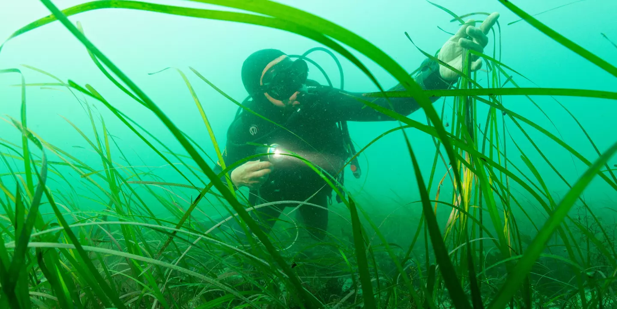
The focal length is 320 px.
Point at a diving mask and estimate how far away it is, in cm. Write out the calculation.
Pixel: (284, 78)
Endpoints: (266, 95), (304, 60)
Size in pixels = √((304 - 266)² + (95 - 60)²) = 52 px
Physical size ≈ 17.6 cm
Distance from the camera = focal length · physical size / size in pixels = 320 · 17.6 / 52 = 108.3 cm
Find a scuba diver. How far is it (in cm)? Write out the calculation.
Pixel: (314, 129)
Endpoints: (223, 178), (496, 15)
Size in pixels = √((496 - 223)² + (178 - 15)²) = 318 px
Physical size ≈ 111.0 cm
Distance from the camera = focal length · physical size / size in pixels = 320 · 111.0 / 318 = 111.7 cm
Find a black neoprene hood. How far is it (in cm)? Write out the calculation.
Pixel: (256, 68)
Endpoints: (244, 88), (270, 49)
Size in pixels = √((270 - 244)² + (88 - 49)²) = 47 px
Physical size ≈ 16.7 cm
Distance from the camera = focal length · physical size / size in pixels = 320 · 16.7 / 47 = 113.7 cm
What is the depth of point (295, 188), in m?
1.155
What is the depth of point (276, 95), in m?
1.115
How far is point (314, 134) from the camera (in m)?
1.149
